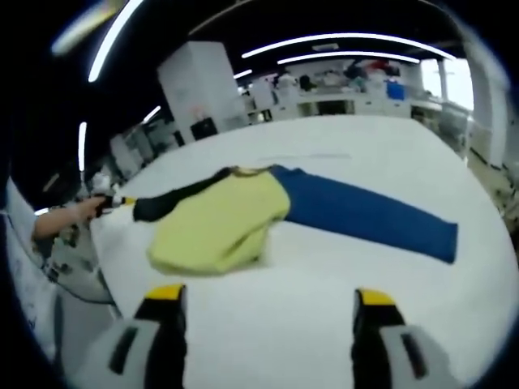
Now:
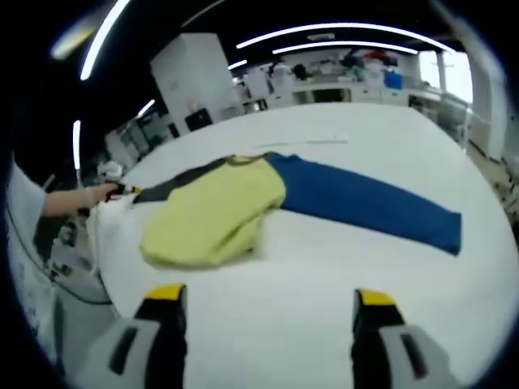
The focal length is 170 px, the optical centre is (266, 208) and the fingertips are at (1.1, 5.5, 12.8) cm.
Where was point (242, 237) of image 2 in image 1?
[248, 246]
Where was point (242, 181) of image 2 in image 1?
[247, 193]
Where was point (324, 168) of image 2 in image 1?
[327, 181]
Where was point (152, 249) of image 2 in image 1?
[160, 255]
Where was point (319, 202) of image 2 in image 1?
[322, 214]
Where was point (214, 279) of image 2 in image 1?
[219, 285]
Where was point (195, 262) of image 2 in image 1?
[201, 269]
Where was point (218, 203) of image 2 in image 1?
[224, 214]
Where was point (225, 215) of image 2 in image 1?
[231, 226]
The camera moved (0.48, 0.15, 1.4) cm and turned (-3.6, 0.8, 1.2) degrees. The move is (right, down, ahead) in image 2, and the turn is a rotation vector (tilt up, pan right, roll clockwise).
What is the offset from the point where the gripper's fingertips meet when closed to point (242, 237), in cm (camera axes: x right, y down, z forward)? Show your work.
Match in image 1: (248, 246)
Lens distortion: small
Without the rotation = (248, 246) rotated by (3.6, -0.8, -1.2) degrees = (247, 235)
Parallax in x = 247 − 242 = 5 px, too small to triangulate
Depth by eye ≈ 24.1 cm
Right of the camera = (x − centre x) × depth / focal length = (242 − 266) × 24.1 / 170 = -3.4 cm
Down from the camera = (y − centre y) × depth / focal length = (237 − 208) × 24.1 / 170 = 4.1 cm
From the fingertips = (right, down, depth) − fingertips = (-3.4, 4.1, 24.1) − (1.1, 5.5, 12.8) = (-4.5, -1.4, 11.3) cm
Between the fingers? no
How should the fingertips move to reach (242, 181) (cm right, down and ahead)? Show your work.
Match in image 1: (247, 193)
Lens distortion: small
Without the rotation = (247, 193) rotated by (3.6, -0.8, -1.2) degrees = (244, 183)
Parallax in x = 244 − 242 = 2 px, too small to triangulate
Depth by eye ≈ 36.0 cm
Right of the camera ≈ -5.3 cm
Down from the camera ≈ -5.9 cm
From the fingertips = (right, down, depth) − fingertips = (-5.3, -5.9, 36.0) − (1.1, 5.5, 12.8) = (-6.4, -11.4, 23.2) cm
Between the fingers? no
